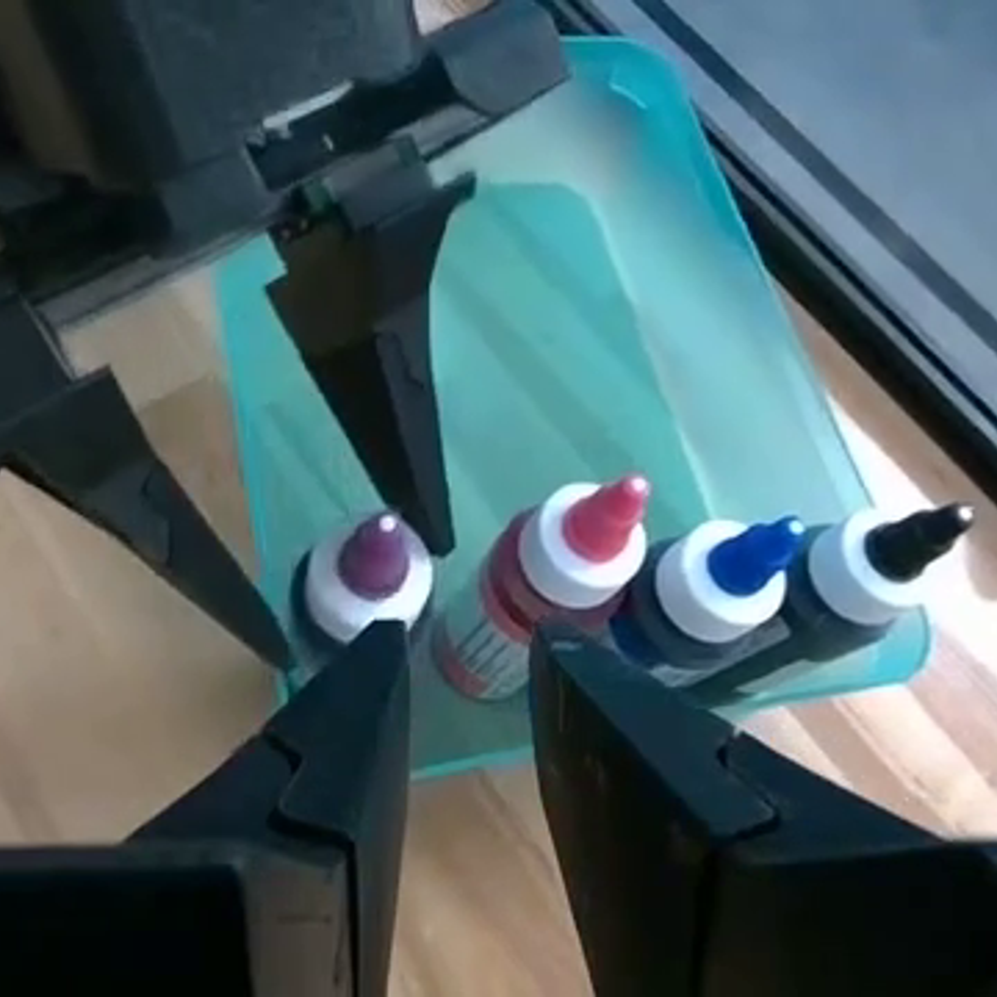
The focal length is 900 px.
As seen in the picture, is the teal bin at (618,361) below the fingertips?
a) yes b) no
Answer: b) no
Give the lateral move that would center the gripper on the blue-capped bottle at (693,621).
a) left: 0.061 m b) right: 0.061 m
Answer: b) right: 0.061 m
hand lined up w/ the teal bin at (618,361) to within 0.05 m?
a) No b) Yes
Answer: a) No
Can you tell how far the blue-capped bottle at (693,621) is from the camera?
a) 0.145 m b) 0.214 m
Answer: b) 0.214 m
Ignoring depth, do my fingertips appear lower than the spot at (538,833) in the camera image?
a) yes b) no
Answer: b) no
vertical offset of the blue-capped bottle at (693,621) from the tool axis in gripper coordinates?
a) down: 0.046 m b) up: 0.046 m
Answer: a) down: 0.046 m
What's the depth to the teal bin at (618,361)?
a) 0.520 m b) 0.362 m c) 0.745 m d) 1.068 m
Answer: b) 0.362 m
